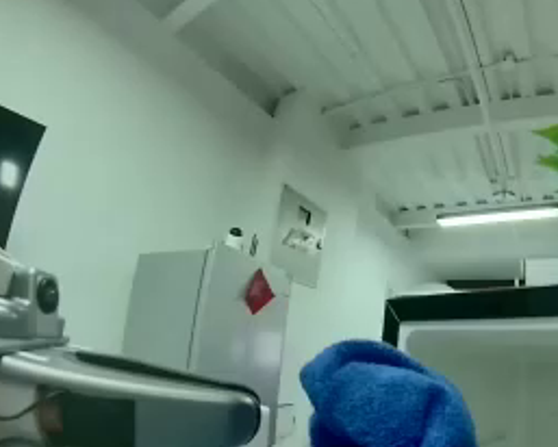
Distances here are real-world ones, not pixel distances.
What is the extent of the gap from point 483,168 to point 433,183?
603 millimetres

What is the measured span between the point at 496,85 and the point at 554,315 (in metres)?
2.331

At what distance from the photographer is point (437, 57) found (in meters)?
1.864

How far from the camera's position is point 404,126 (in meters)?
2.451

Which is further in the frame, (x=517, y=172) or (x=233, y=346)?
(x=517, y=172)

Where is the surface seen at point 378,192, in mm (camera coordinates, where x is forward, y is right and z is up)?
(3612, 1083, 377)

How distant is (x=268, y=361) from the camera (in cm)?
148.2

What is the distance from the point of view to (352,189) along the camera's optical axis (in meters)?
2.938

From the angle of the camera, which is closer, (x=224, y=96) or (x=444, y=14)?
(x=444, y=14)

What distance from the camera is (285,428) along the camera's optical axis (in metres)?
1.981

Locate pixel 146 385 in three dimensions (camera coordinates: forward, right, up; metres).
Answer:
(0.113, -0.050, -0.053)

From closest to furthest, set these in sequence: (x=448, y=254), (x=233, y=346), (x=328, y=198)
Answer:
1. (x=233, y=346)
2. (x=328, y=198)
3. (x=448, y=254)

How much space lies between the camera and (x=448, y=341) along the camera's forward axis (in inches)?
8.86

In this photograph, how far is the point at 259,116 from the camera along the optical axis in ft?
7.934

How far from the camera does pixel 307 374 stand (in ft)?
0.375

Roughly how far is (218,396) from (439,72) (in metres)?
2.369

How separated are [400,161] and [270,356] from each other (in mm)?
2281

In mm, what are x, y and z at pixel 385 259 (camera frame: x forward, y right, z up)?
(3386, 1110, -367)

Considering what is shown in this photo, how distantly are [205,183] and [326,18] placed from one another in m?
1.176

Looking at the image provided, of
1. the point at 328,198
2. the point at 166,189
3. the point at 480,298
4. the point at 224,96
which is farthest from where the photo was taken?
the point at 328,198

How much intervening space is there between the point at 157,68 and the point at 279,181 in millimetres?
1014

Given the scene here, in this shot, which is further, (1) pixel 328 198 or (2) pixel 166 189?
(1) pixel 328 198

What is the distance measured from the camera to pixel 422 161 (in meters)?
2.905
